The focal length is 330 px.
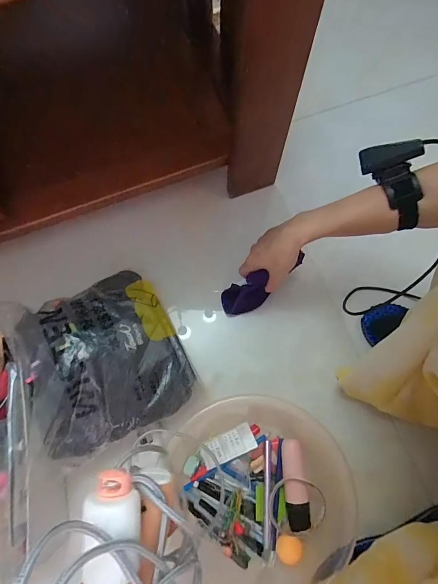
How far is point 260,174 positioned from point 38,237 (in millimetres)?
450

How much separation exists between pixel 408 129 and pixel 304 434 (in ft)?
2.84

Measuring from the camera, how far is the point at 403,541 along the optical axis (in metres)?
0.41

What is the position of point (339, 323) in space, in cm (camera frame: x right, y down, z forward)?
(22.6, 6.1, 62.3)

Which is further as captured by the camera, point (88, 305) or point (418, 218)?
point (88, 305)

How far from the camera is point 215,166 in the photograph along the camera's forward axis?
633 mm

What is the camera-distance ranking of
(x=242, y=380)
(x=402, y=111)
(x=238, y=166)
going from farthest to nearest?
(x=402, y=111)
(x=238, y=166)
(x=242, y=380)

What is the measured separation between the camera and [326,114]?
0.80 meters

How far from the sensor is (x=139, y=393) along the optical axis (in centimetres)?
47.6

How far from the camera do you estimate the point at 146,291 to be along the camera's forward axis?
1.777 feet

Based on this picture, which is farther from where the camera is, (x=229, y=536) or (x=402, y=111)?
(x=402, y=111)

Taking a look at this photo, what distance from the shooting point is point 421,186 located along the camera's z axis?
1.330ft

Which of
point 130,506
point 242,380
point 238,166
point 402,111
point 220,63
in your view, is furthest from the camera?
point 402,111

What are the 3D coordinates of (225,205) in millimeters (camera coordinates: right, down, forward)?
(16, -175, 701)

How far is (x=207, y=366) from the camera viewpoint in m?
0.59

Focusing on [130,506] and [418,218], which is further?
[418,218]

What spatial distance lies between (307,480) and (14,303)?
2.181 feet

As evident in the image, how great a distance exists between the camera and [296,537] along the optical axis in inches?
18.46

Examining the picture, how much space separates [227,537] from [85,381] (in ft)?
1.05

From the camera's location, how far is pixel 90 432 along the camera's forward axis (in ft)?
1.51

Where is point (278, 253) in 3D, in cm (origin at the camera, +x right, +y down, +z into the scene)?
(8.6, -5.2, 47.8)

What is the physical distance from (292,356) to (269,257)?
218 millimetres

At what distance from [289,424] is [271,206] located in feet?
1.39
